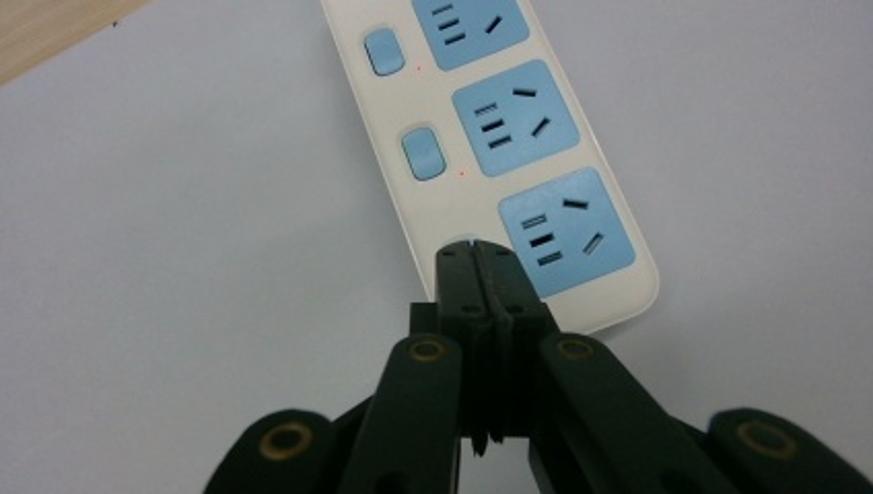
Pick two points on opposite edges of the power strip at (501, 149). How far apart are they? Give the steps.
Actual size ≈ 6.9 cm
Opposite edges: (389, 191), (584, 119)
Size in pixels = √((584 − 389)² + (191 − 119)²) = 208 px
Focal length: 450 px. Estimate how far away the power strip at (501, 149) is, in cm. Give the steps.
Distance from the camera = focal length × actual size / size in pixels = 450 × 6.9 / 208 = 14.9 cm
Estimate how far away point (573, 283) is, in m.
0.14
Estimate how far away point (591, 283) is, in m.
0.14
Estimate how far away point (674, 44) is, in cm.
18.1
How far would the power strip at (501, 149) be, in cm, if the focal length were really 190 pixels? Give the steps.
Distance from the camera = focal length × actual size / size in pixels = 190 × 6.9 / 208 = 6.3 cm
